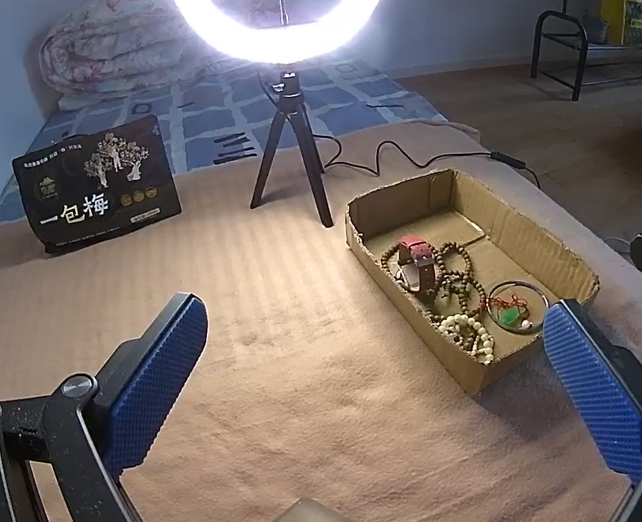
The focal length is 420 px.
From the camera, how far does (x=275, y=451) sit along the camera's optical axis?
1.106ft

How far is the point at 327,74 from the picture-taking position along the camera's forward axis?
3.454 feet

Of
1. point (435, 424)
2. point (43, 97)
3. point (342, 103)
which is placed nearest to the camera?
point (435, 424)

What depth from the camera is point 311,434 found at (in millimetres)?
346

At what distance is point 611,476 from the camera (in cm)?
26.2

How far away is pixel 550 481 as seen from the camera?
0.277 meters

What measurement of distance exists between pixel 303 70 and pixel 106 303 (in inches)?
34.90

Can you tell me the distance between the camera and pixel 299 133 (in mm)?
523

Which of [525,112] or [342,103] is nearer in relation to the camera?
[342,103]

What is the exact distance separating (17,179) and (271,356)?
0.429 metres

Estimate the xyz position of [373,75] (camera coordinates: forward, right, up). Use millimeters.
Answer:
(1032, 136, 493)

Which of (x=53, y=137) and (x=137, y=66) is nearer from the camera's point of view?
(x=53, y=137)

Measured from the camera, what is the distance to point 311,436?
0.345 meters

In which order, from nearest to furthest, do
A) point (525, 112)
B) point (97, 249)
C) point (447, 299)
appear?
1. point (447, 299)
2. point (97, 249)
3. point (525, 112)

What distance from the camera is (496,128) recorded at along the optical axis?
1.412 metres

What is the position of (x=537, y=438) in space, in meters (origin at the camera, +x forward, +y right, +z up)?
(0.310, 0.180, -0.166)

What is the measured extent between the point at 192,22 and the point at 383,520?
20.61 inches

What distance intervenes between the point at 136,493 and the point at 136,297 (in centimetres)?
24.6

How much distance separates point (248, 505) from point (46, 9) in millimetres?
1468

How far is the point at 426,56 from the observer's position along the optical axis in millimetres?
1782

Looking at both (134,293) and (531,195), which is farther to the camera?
(531,195)

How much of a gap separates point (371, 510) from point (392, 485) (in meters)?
0.028

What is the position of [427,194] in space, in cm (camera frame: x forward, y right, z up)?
(52.5, 13.8, 8.5)
